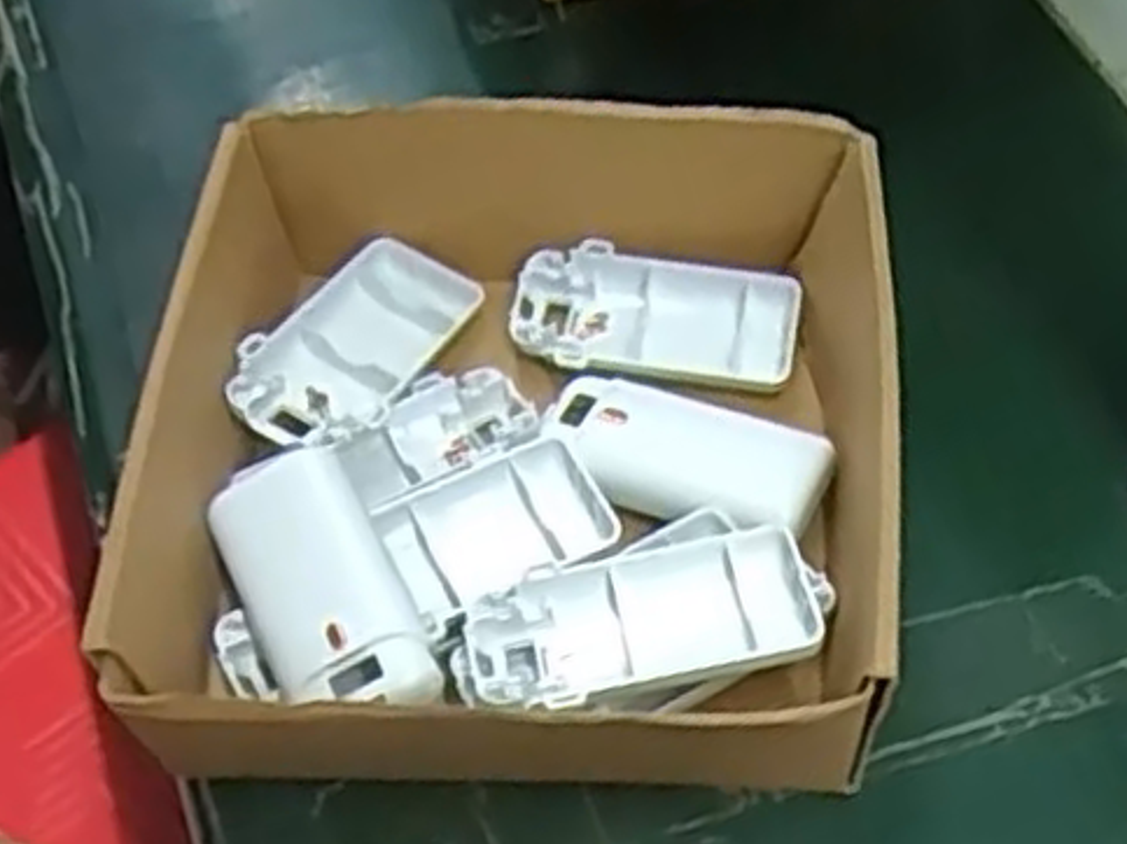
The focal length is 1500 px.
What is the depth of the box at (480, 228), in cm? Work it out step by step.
Opposite edges: (124, 445), (902, 445)
Actual size ~ 23.5 cm
Size in the image = 902 - 124 = 778 px
Depth = focal length * actual size / size in the image = 1500 * 23.5 / 778 = 45.3 cm
